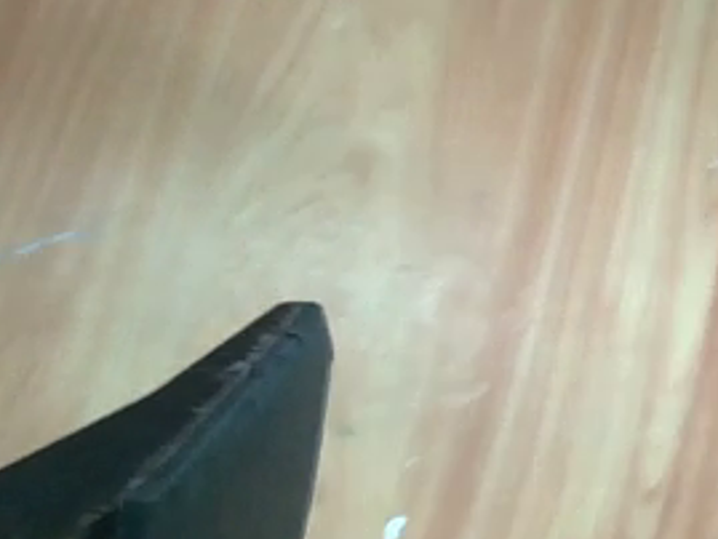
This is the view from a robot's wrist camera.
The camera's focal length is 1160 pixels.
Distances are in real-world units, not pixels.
- Kindly provide the distance between pixel x=612, y=500 and pixel x=310, y=270. Tell me briefly.
- Somewhere around 3.8 in.
- How far would I have to move to get from pixel x=14, y=281 to pixel x=359, y=169 in a straight line? Answer in a sentence.
- It comes to 3.2 in.
- How far into the scene is pixel x=401, y=17, counting from the camera? Answer in a sentence.
- Its depth is about 11.3 in.
- Any idea how far pixel x=225, y=25 is from pixel x=273, y=286? Tell me briefly.
- approx 2.5 in
- Tell me the distance from the viewpoint to pixel x=14, y=281. Tell me briefly.
- 10.2 in from the camera.
